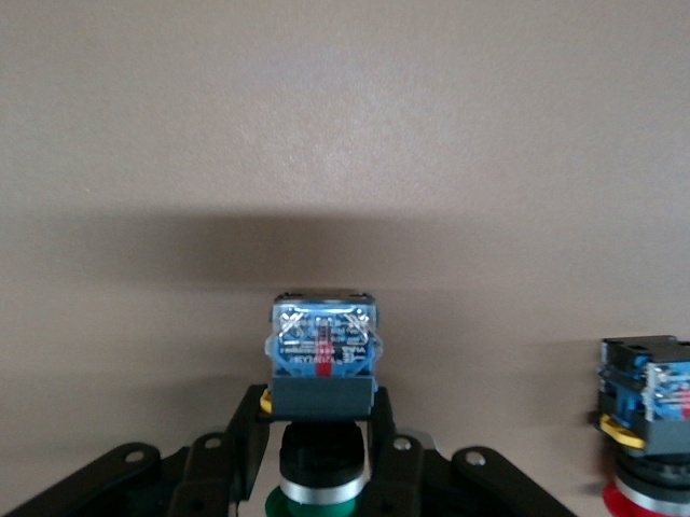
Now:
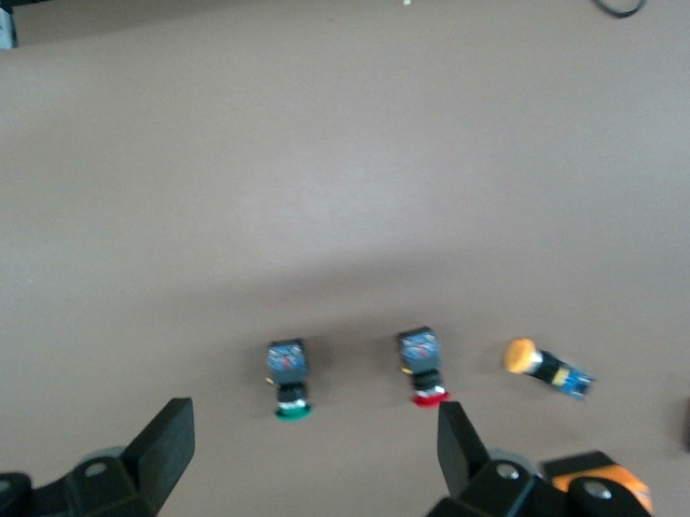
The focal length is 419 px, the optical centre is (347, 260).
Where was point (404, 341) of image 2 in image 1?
[647, 368]
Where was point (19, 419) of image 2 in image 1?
out of view
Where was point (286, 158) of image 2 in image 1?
out of view
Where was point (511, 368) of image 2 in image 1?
out of view
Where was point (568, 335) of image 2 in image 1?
out of view
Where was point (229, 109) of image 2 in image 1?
out of view
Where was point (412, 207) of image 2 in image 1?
out of view
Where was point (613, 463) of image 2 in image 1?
out of view
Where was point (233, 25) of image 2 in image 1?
out of view
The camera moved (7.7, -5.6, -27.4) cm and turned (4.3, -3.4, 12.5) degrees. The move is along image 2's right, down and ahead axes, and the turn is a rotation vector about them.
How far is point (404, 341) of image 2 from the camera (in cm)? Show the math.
Same point in image 1: (647, 368)
Lens distortion: small
Without the rotation = (647, 368) rotated by (-4.3, 3.4, -12.5) degrees = (713, 333)
Disparity in x = 713 - 404 = 309 px
Pixels from centre = 713 - 347 = 366 px
Depth = (focal length × move right - pixels from centre × move ahead) / disparity = (419 × 7.7 - 366 × (-27.4)) / 309 = (3226.3 - (-10028.4)) / 309 = 13254.7 / 309 = 42.9 cm
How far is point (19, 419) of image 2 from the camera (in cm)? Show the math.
Same point in image 1: out of view, so can't triangulate
Depth ≈ 44.4 cm
